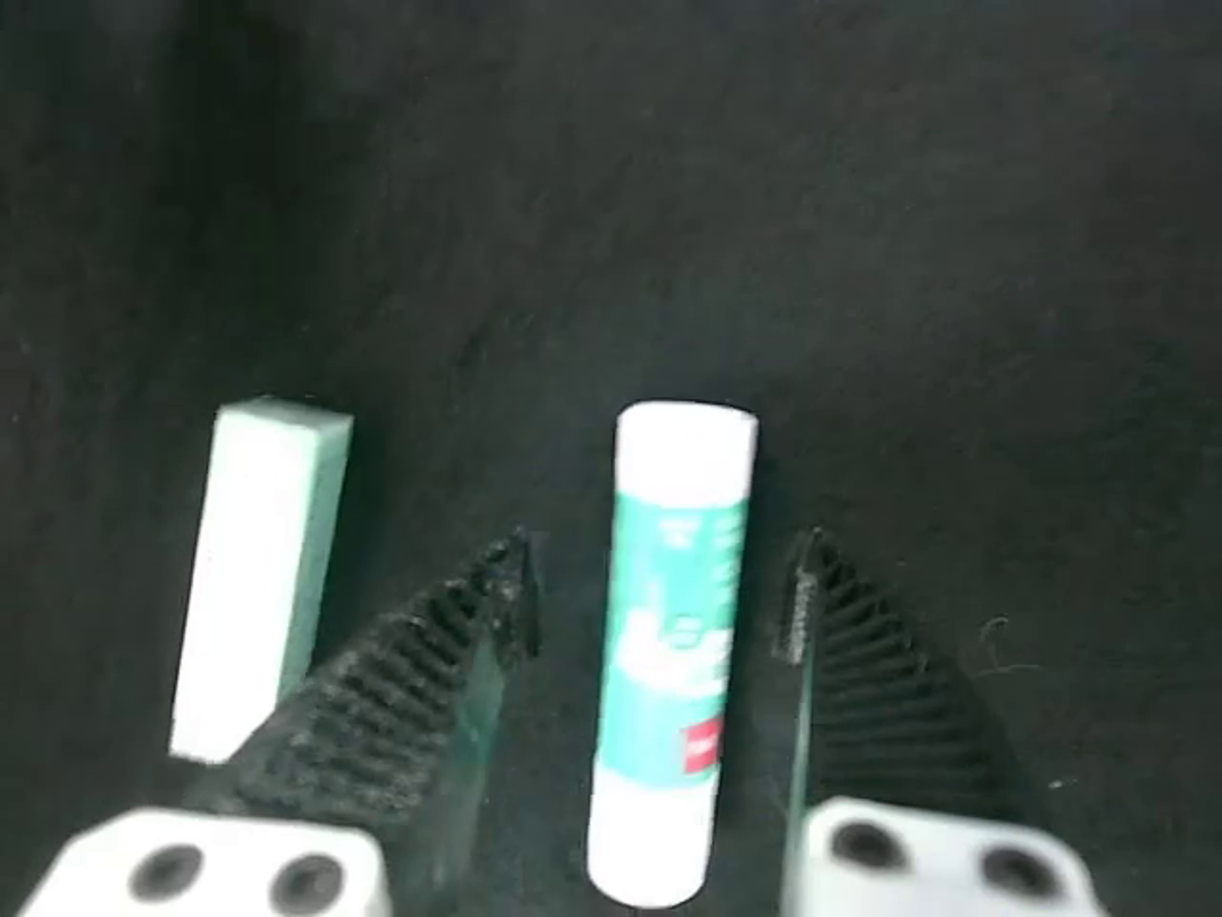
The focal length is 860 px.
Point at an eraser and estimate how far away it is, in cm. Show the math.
Position in the image: (264, 574)
Edge pixels: (191, 572), (320, 595)
Size in the image = √((320 - 191)² + (595 - 572)²) = 131 px
Physical size ≈ 2.1 cm
Depth = focal length · physical size / size in the image = 860 · 2.1 / 131 = 13.8 cm
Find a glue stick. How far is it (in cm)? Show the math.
Position in the image: (671, 648)
Edge pixels: (603, 647), (730, 661)
Size in the image = √((730 - 603)² + (661 - 647)²) = 128 px
Physical size ≈ 2.0 cm
Depth = focal length · physical size / size in the image = 860 · 2.0 / 128 = 13.4 cm
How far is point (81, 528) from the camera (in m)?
0.154
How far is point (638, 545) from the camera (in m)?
0.131
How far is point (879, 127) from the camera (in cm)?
13.2
